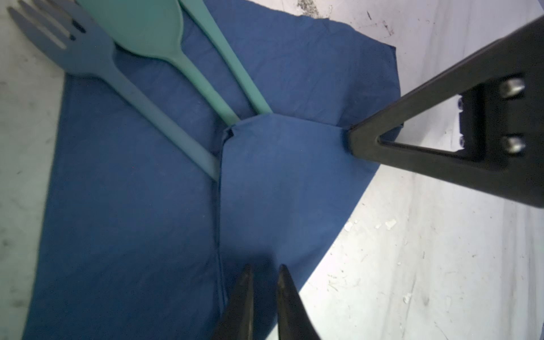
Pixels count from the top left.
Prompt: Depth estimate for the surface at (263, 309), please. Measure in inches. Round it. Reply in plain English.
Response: The camera is separated from the surface at (263, 309) by 4 inches.

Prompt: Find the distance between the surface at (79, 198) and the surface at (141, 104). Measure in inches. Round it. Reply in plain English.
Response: Going straight from the surface at (79, 198) to the surface at (141, 104) covers 2 inches.

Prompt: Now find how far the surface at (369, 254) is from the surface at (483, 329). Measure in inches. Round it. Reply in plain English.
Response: The distance separating the surface at (483, 329) and the surface at (369, 254) is roughly 5 inches.

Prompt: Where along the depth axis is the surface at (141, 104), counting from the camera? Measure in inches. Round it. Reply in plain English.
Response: The picture puts the surface at (141, 104) at a depth of 3 inches.

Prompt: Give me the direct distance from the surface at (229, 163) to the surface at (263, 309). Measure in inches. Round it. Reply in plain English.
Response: The distance separating the surface at (229, 163) and the surface at (263, 309) is roughly 3 inches.

